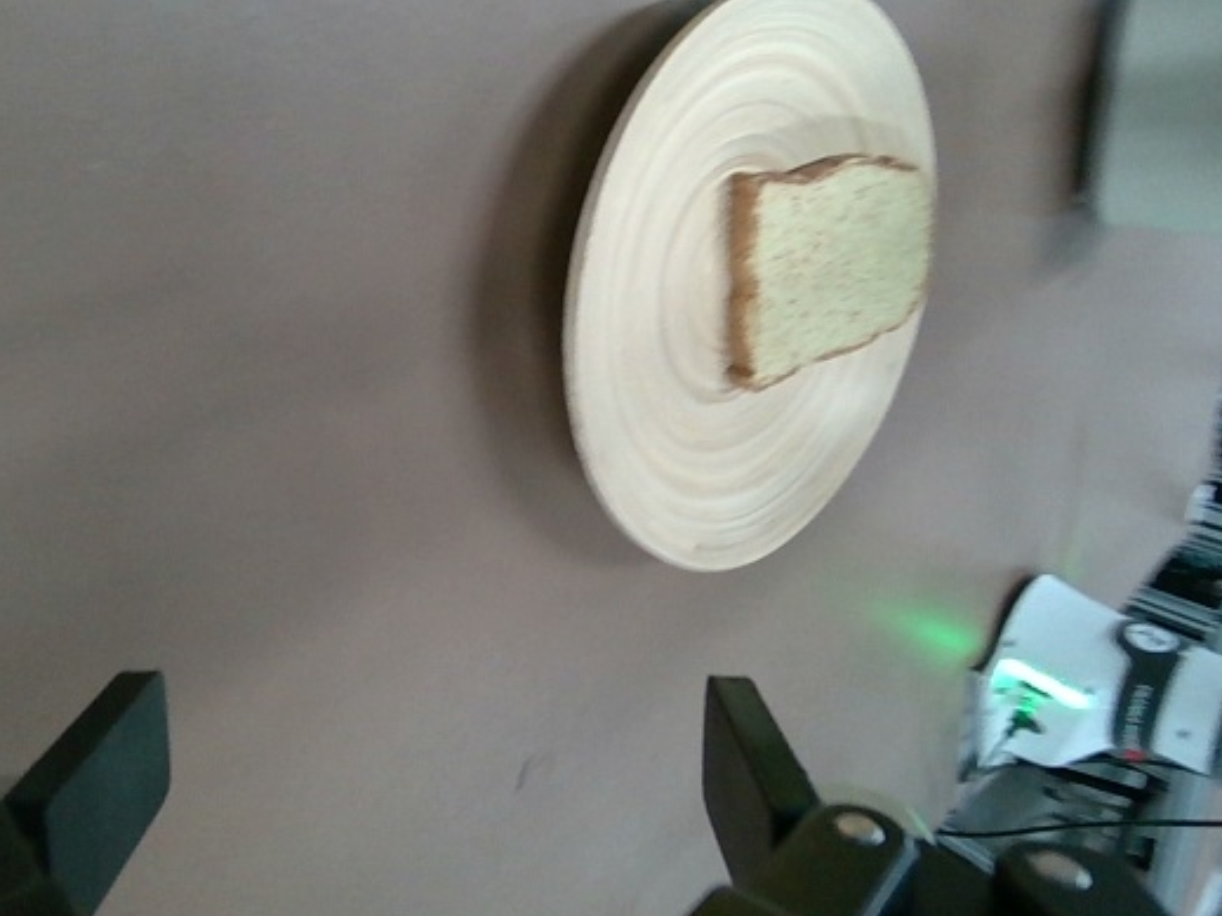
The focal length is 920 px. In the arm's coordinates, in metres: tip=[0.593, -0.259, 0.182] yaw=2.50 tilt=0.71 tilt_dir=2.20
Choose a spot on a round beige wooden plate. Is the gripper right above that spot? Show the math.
Round beige wooden plate: pixel (792, 74)
Spot straight below the gripper: (98, 456)
Gap right in the picture ≈ 0.342 m
Gap up in the picture ≈ 0.125 m
Picture right, in the arm's axes = (cos(yaw), sin(yaw)) = (cos(2.50), sin(2.50)) = (-0.801, 0.598)
Picture up, in the arm's axes = (-sin(yaw), cos(yaw)) = (-0.598, -0.801)
Move = gap right × picture right + gap up × picture up = 0.342 × (-0.801, 0.598) + 0.125 × (-0.598, -0.801) = (-0.349, 0.104) m
Goal = tip + move = (0.593, -0.259) + (-0.349, 0.104) = (0.244, -0.155) m
Length of the move = √((-0.349)² + 0.104²) = 0.364 m
Lined up (within 0.02 m)? 0.364 ≥ 0.02, so no
